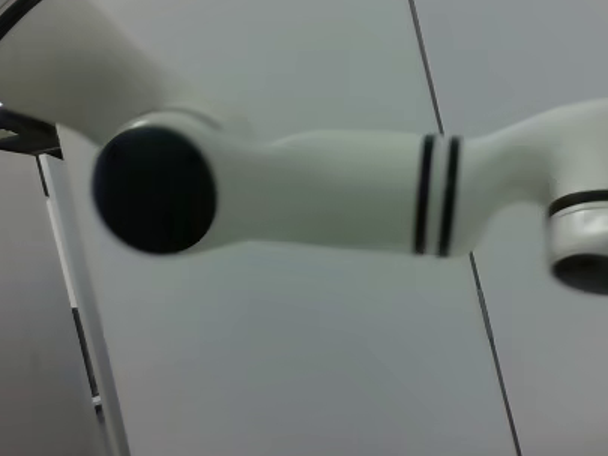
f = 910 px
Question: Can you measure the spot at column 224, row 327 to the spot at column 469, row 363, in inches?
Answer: around 9.8 in

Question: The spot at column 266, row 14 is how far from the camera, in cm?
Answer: around 89.6 cm

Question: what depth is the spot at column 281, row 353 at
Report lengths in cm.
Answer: around 91.7 cm

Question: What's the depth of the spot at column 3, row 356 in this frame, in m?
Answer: around 2.776 m

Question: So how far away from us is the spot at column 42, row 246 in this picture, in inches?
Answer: around 128.7 in

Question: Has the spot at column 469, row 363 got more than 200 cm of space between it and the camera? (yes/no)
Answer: no

